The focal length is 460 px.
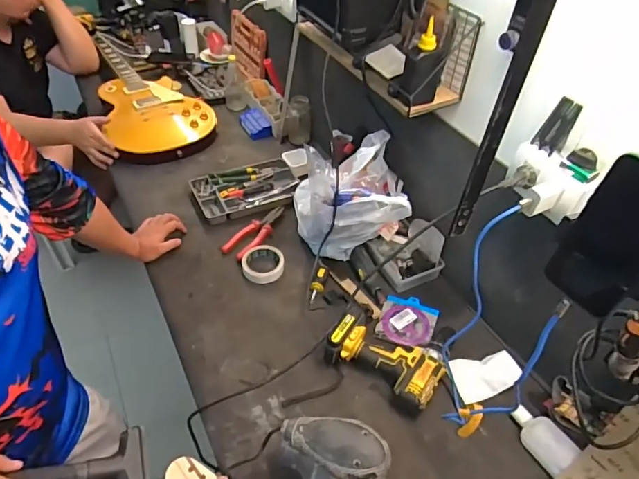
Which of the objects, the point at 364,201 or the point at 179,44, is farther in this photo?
the point at 179,44

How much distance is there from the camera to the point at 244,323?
3.130 feet

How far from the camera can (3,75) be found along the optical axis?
151.5cm

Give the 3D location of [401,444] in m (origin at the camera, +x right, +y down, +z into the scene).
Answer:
(0.140, 0.348, 0.791)

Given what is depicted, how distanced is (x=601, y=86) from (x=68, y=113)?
1.881 m

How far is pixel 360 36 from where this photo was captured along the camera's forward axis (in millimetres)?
885

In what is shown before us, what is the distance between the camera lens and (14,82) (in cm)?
154.8

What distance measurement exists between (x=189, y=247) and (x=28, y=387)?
0.502 metres

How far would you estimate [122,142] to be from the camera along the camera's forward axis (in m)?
1.300

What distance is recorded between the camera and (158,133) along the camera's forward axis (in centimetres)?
135.4

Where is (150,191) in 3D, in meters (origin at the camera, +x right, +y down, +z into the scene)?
(-0.465, -0.132, 1.267)

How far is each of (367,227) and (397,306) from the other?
0.585 ft

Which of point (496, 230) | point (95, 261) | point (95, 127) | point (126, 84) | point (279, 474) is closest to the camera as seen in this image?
point (279, 474)

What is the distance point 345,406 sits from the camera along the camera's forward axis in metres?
0.837

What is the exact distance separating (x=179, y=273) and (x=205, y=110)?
64.6cm

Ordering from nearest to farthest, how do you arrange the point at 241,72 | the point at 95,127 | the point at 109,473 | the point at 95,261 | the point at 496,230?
the point at 109,473 < the point at 496,230 < the point at 95,127 < the point at 241,72 < the point at 95,261

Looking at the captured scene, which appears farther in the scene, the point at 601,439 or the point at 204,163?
the point at 204,163

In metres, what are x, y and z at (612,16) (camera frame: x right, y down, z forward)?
(0.393, -0.299, 0.631)

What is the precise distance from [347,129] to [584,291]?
37.14 inches

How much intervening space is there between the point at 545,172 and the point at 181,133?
1.027m

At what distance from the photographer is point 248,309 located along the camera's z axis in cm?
98.1

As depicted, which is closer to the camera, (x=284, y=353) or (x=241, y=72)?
(x=284, y=353)

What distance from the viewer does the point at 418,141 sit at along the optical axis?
100.7 centimetres
